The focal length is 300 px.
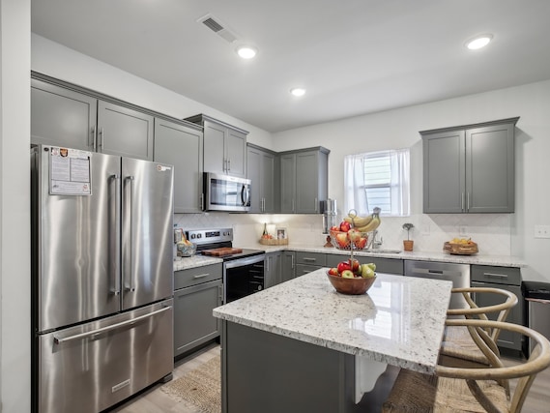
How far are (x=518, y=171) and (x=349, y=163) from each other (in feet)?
6.25

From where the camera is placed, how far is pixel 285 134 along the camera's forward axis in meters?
4.95

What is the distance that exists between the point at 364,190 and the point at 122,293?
127 inches

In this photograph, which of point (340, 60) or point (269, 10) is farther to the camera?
point (340, 60)

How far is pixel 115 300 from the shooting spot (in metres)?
2.00

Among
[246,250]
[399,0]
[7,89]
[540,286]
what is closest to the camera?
[7,89]

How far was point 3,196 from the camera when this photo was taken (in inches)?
61.2

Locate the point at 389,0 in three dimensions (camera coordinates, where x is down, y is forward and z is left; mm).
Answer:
(-1325, 1905, -734)

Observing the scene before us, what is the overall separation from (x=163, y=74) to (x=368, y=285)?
8.93ft

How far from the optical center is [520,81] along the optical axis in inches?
122

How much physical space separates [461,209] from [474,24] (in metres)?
1.85

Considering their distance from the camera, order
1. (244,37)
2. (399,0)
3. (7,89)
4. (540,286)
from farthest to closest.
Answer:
(540,286) > (244,37) > (399,0) > (7,89)

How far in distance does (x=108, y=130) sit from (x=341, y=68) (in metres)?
2.13

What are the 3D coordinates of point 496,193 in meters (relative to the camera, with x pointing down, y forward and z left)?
(-0.13, 3.08, -2.31)

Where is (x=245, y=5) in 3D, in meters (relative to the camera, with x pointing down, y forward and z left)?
(-1.33, 1.96, 0.20)

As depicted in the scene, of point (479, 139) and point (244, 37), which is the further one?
point (479, 139)

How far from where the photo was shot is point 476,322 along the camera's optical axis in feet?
3.99

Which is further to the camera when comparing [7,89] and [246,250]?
[246,250]

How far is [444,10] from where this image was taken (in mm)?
1998

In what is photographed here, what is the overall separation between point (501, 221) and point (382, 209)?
1.29 m

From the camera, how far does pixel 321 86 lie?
320 centimetres

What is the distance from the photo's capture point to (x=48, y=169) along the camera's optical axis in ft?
5.53

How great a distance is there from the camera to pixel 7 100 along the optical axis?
155cm
